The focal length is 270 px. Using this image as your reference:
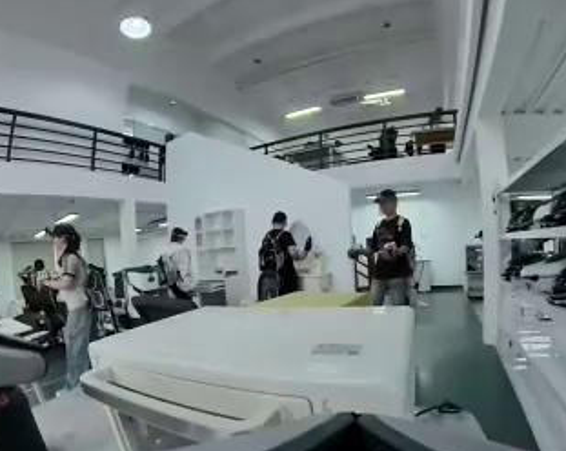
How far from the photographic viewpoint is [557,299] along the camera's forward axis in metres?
0.94

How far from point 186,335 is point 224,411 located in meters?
0.15

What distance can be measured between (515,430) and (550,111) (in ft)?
11.13

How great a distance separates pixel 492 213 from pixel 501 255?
42.7 cm

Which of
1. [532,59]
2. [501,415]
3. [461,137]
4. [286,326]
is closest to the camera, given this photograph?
[286,326]

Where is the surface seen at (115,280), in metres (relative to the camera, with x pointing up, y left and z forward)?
(-0.838, 2.904, 4.571)

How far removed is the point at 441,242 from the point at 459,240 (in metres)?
0.38

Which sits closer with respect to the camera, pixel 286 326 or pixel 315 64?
pixel 286 326

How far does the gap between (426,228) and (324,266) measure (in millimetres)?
2623

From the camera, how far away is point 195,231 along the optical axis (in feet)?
16.42

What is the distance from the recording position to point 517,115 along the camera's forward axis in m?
2.42

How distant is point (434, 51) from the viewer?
5105mm

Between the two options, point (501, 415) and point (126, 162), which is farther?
point (126, 162)

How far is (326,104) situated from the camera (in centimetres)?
680.2

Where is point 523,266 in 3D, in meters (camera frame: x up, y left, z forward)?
(-0.260, -1.905, 1.656)

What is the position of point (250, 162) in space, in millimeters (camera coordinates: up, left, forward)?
(1031, 549, 4703)

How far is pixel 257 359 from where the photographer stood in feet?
0.80

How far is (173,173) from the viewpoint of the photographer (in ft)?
17.82

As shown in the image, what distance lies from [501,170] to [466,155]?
5.388 ft

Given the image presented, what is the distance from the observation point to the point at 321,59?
19.644 ft

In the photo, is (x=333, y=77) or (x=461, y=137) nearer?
(x=461, y=137)

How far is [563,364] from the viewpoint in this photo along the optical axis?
0.93 m

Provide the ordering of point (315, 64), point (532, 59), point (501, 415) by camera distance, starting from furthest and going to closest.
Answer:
point (315, 64) > point (532, 59) > point (501, 415)
